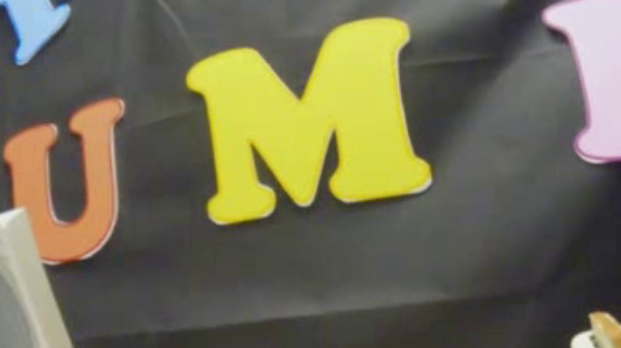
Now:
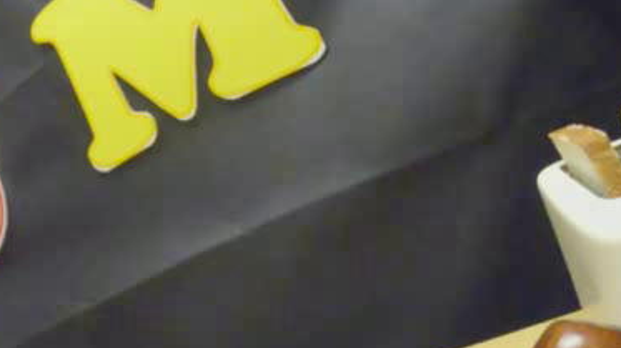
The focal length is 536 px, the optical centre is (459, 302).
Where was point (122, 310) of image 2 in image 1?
[194, 343]
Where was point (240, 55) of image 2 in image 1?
[362, 167]
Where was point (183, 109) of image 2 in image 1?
[303, 196]
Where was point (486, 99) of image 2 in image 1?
[546, 256]
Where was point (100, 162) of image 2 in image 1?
[217, 215]
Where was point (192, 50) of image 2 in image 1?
[323, 149]
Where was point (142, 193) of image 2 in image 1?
[243, 251]
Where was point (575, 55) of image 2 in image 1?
out of view
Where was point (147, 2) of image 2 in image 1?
[296, 92]
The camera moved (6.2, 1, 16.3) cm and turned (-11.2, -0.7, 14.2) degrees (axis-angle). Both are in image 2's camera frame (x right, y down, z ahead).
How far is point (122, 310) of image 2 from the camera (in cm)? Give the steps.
Same point in image 1: (194, 343)
Lens distortion: too large to triangulate
Depth by eye: about 63.1 cm
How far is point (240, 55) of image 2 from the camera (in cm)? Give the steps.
Same point in image 1: (362, 167)
Lens distortion: too large to triangulate
Depth by eye: about 52.1 cm
